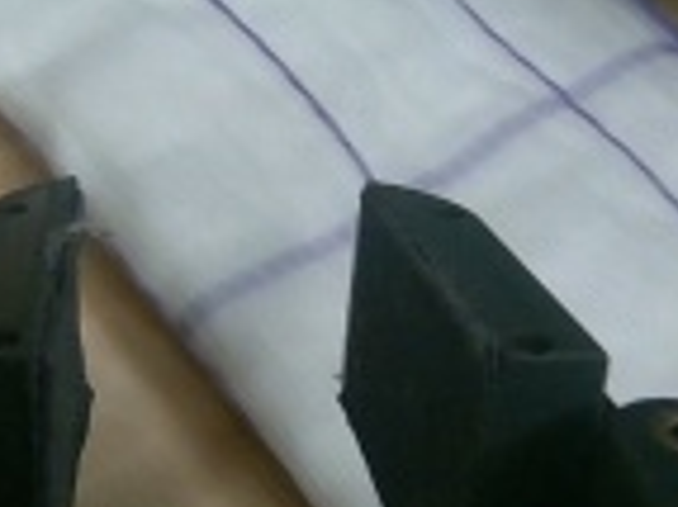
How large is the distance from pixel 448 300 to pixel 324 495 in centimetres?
5.8

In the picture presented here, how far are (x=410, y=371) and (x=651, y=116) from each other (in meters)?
0.120

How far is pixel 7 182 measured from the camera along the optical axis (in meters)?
0.150

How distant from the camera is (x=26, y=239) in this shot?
0.283 ft

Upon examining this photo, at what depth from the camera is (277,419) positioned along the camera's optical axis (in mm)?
137

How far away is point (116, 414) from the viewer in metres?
0.136

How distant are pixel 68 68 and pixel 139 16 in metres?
0.018

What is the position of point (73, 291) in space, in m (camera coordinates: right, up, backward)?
(-0.026, -0.004, -0.097)

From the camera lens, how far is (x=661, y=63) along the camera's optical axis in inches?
8.14

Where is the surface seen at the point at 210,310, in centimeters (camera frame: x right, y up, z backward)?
(-1.8, -0.8, -14.0)

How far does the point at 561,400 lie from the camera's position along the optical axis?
7.8 cm

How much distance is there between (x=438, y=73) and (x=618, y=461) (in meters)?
0.120

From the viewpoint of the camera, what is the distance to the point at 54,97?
149 mm

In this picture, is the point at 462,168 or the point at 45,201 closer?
the point at 45,201

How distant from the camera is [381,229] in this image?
97mm

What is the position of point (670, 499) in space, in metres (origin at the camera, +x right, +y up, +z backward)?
(0.020, -0.015, -0.069)

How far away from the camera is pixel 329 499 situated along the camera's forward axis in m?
0.135

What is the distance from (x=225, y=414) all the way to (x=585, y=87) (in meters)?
0.095

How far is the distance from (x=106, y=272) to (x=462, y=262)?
0.236 ft
